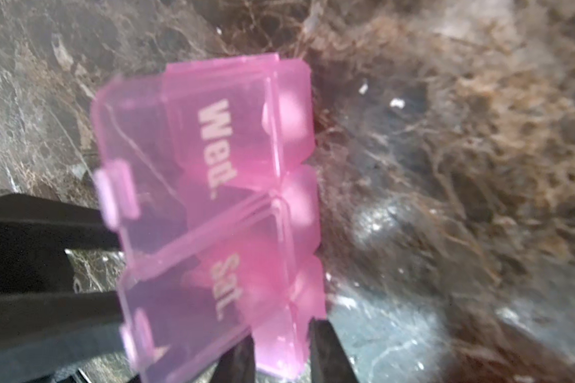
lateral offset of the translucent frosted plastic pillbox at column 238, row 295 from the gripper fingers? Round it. Left: 0.01 metres.
